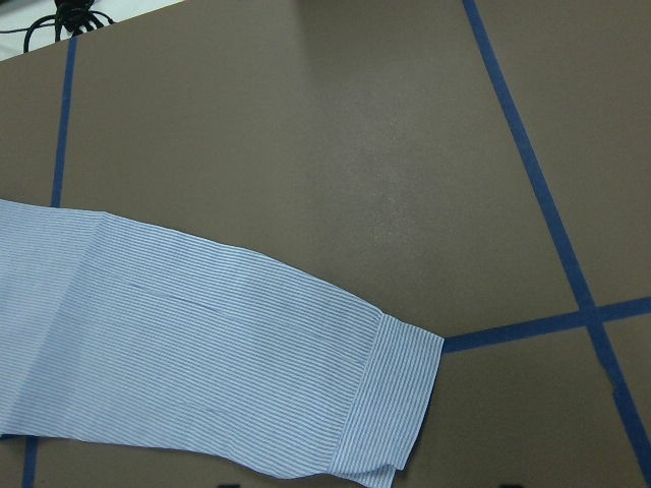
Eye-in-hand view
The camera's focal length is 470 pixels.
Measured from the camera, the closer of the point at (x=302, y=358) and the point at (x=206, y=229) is the point at (x=302, y=358).
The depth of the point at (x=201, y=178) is 40.1 cm.
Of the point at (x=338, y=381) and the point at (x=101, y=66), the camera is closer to the point at (x=338, y=381).
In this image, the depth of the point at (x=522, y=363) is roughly 29.4 cm.
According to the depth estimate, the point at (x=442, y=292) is 32.1 cm from the camera.
